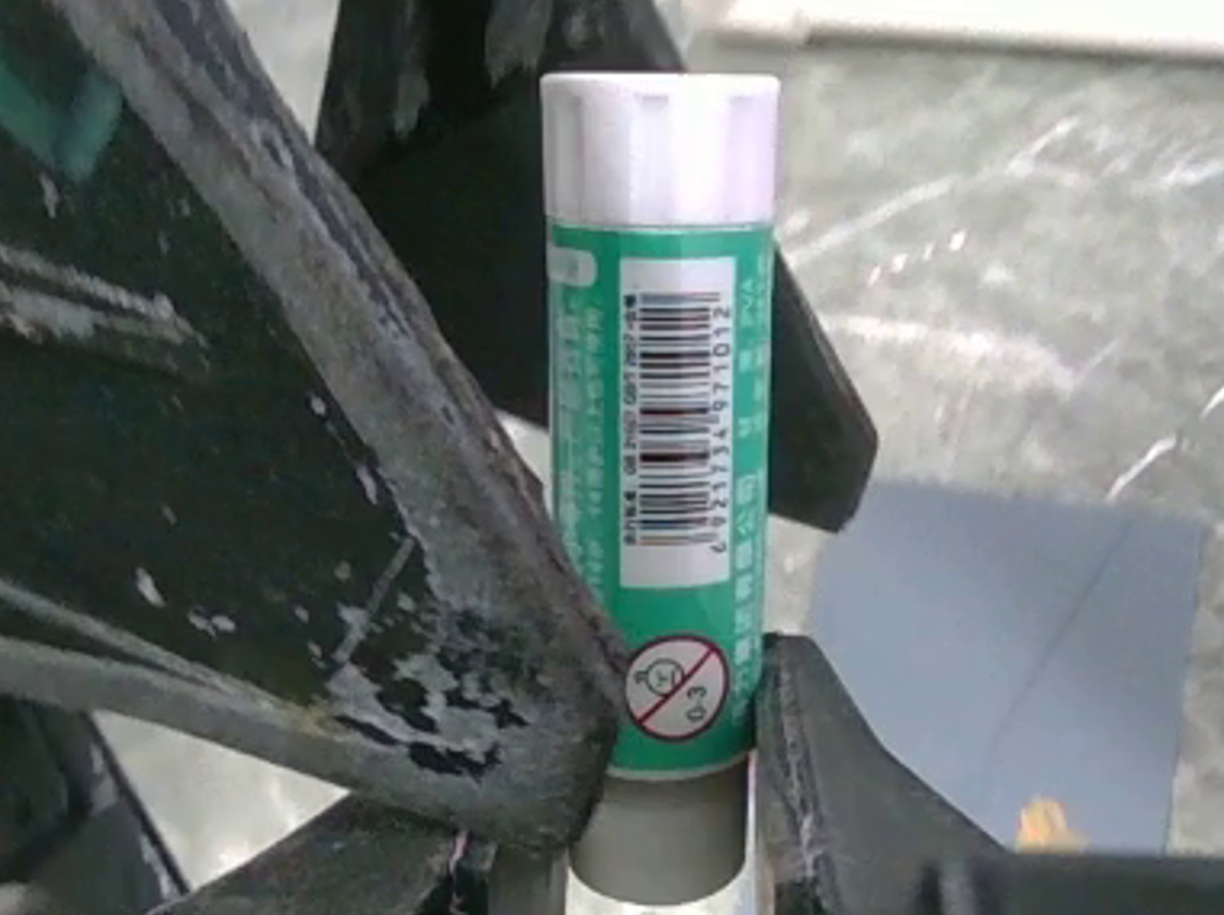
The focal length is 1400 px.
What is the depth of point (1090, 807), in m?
0.382
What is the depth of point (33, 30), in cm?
7.7
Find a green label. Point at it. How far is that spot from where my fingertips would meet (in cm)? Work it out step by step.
Where the fingertips would meet: pixel (678, 664), depth ≈ 14.9 cm
Green label: pixel (653, 293), depth ≈ 11.1 cm
Forward = object depth - fingertip depth = 11.1 - 14.9 = -3.8 cm
Right of the fingertips ≈ -0.1 cm
Down from the fingertips ≈ -3.4 cm
Total distance = sqrt(forward^2 + right^2 + down^2) = sqrt((-3.8)^2 + (-0.1)^2 + (-3.4)^2) = 5.1 cm
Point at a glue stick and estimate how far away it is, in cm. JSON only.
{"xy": [663, 139], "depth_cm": 10.8}
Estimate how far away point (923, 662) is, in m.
0.410
